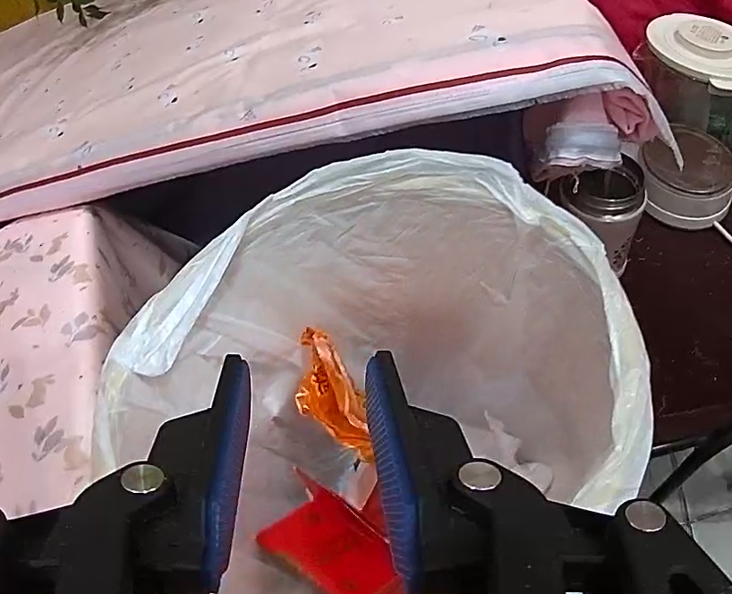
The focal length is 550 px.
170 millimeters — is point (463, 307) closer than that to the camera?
Nope.
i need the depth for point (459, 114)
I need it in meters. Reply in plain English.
Along the camera's viewing axis, point (459, 114) is 0.336 meters out.
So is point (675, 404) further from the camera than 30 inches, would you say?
Nope.
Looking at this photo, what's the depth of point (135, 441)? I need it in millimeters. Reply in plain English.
Point (135, 441) sits 248 millimeters from the camera.
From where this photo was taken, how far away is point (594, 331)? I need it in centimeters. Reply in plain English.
In camera coordinates, point (594, 331) has a depth of 23.6 centimeters.
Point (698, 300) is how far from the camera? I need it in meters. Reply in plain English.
Relative to the camera, point (698, 300) sits at a depth of 0.519 meters.
